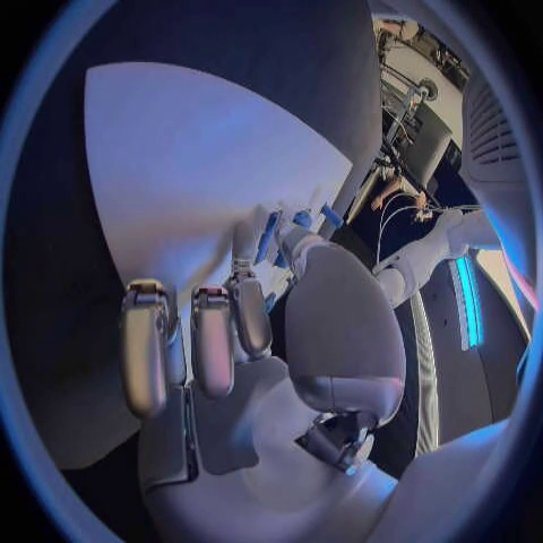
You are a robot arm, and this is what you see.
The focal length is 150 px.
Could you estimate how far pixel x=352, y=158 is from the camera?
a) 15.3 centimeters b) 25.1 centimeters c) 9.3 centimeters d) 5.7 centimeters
b) 25.1 centimeters
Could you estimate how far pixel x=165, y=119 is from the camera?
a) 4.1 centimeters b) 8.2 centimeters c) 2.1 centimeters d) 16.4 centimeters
a) 4.1 centimeters
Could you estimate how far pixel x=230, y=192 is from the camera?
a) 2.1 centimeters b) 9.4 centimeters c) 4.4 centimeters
b) 9.4 centimeters
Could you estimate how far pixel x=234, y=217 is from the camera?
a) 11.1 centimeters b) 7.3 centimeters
a) 11.1 centimeters
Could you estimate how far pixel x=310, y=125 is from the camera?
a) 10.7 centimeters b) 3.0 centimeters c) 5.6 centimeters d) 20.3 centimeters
a) 10.7 centimeters
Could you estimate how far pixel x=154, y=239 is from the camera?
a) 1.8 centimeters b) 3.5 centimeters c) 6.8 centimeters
c) 6.8 centimeters
